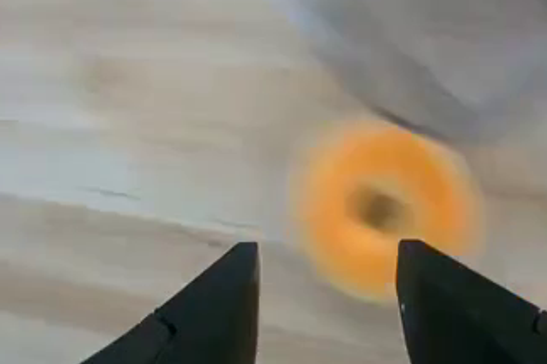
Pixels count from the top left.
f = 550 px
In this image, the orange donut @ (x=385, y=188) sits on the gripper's right.
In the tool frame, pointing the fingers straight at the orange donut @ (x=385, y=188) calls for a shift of 3.2 centimetres to the right and 3.4 centimetres down.
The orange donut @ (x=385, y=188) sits 24.5 centimetres from the camera.
